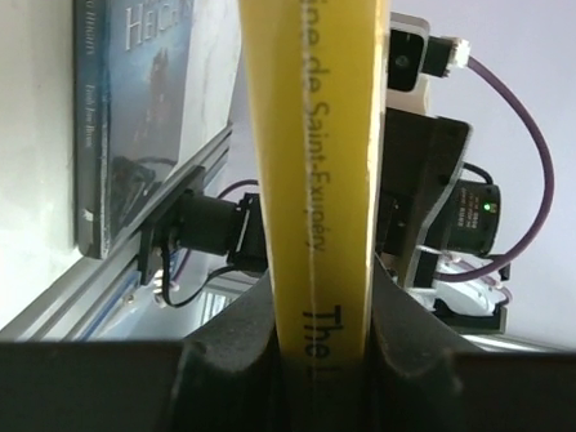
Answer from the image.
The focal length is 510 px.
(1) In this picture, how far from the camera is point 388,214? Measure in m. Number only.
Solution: 0.282
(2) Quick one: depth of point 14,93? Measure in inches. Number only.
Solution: 9.2
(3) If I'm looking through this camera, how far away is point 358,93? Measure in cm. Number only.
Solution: 5.2
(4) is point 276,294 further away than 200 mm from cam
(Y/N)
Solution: N.
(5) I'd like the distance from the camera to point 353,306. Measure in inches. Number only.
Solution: 2.9
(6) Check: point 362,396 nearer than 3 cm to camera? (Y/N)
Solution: N.
